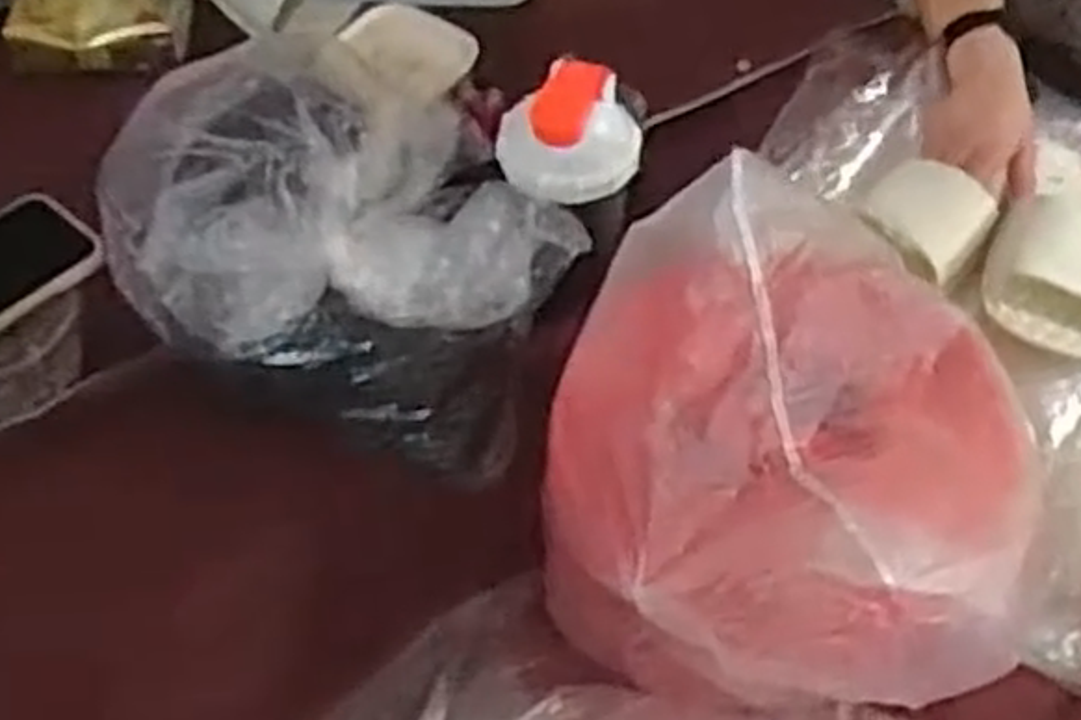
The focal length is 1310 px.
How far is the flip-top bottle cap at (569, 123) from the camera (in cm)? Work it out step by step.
Opposite edges: (569, 58), (569, 207)
Physical size ~ 10.1 cm
Size in pixels = 207 - 58 = 149 px
Depth = focal length * physical size / size in pixels = 1310 * 10.1 / 149 = 88.8 cm
